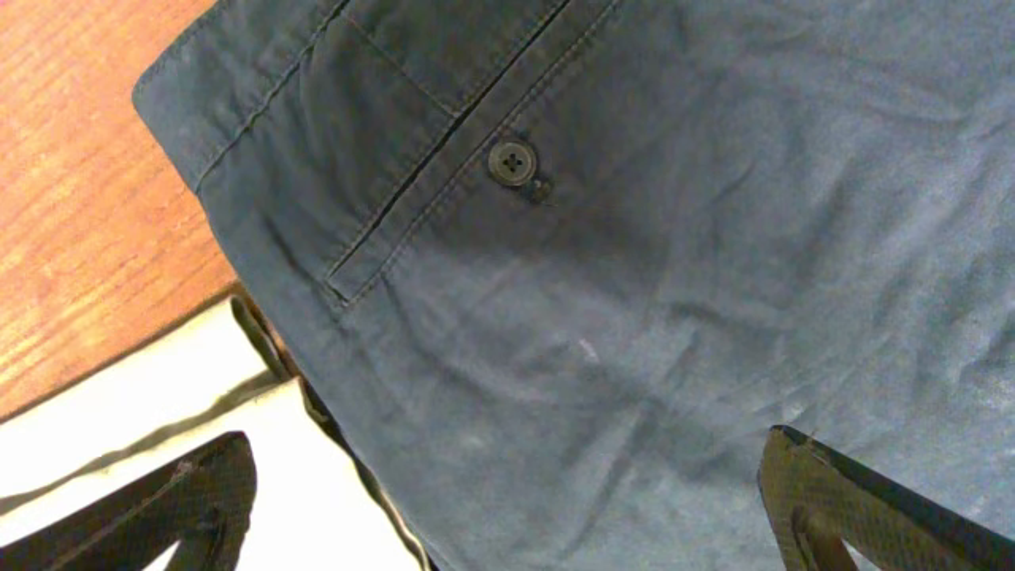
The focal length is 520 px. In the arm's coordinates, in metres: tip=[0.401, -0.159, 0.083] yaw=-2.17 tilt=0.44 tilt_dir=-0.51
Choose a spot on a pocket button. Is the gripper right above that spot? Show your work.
Pocket button: at (508, 160)
Going straight down, the gripper lands at: (513, 393)
Gap right in the picture ~ -0.002 m
Gap up in the picture ~ 0.075 m
Picture right, in the arm's axes = (cos(yaw), sin(yaw)) = (cos(-2.17), sin(-2.17)) = (-0.564, -0.826)
Picture up, in the arm's axes = (-sin(yaw), cos(yaw)) = (0.826, -0.564)
Move = gap right * picture right + gap up * picture up = -0.002 * (-0.564, -0.826) + 0.075 * (0.826, -0.564) = (0.063, -0.041) m
Target = tip + move = (0.401, -0.159) + (0.063, -0.041) = (0.464, -0.200) m
Distance to move = sqrt(0.063**2 + (-0.041)**2) = 0.075 m
Lined up (within 0.02 m)? 0.075 >= 0.02, so no
